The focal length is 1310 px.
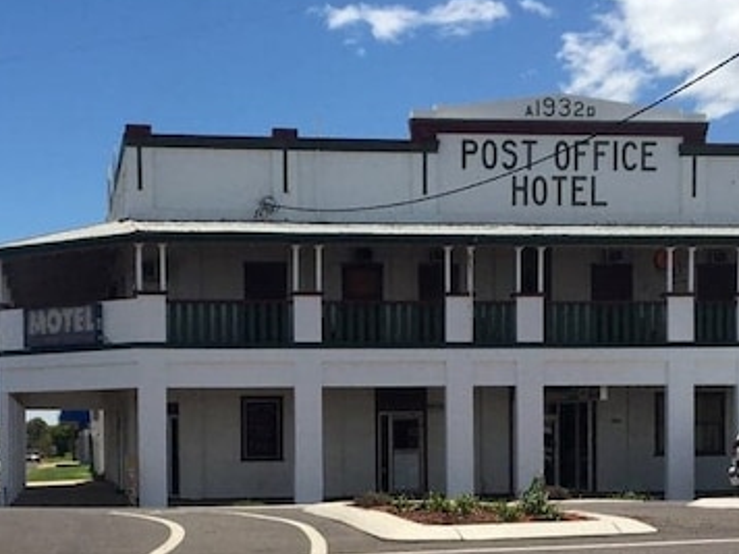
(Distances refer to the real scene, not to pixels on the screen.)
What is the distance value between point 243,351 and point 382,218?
5.30m

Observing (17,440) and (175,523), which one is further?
(17,440)

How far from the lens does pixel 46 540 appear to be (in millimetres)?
18082

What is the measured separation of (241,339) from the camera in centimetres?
2930

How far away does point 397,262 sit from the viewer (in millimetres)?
31647

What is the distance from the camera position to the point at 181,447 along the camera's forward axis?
30481 millimetres

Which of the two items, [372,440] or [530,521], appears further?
[372,440]

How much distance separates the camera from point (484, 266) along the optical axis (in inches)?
1263

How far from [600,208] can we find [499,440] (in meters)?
6.26

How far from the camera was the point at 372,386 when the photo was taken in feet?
97.2

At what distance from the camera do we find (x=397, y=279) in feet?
104

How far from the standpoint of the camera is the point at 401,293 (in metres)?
31.5

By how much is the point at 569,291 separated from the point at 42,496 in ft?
49.8

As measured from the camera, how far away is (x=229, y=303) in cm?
2941

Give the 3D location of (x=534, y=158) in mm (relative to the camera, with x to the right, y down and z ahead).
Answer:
(4001, -2847, 32783)

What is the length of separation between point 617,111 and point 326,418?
10406mm

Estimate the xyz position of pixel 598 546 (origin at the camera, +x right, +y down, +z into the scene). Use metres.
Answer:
(3.04, 3.58, 17.37)

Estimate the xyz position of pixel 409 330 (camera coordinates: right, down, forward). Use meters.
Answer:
(0.91, 1.25, 30.18)

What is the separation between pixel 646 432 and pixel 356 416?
716 centimetres

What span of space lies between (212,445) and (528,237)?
28.6 ft

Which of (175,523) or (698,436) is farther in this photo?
(698,436)
